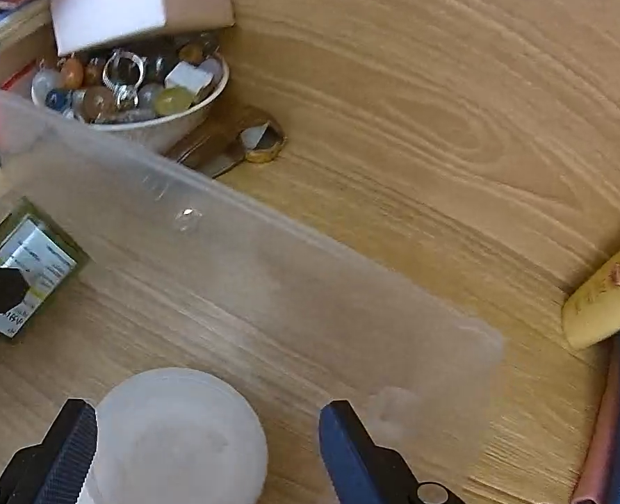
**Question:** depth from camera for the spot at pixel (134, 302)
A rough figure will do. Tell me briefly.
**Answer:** From the lens, the spot at pixel (134, 302) is about 19 cm away.

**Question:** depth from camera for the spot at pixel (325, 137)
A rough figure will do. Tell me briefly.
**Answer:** From the lens, the spot at pixel (325, 137) is about 27 cm away.

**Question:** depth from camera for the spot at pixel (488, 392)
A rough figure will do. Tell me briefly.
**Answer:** From the lens, the spot at pixel (488, 392) is about 22 cm away.

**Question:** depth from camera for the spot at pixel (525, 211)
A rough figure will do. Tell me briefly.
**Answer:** From the lens, the spot at pixel (525, 211) is about 26 cm away.

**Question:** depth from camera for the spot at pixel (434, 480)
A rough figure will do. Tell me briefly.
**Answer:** From the lens, the spot at pixel (434, 480) is about 18 cm away.

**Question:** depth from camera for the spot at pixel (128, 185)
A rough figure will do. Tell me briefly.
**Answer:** From the lens, the spot at pixel (128, 185) is about 16 cm away.

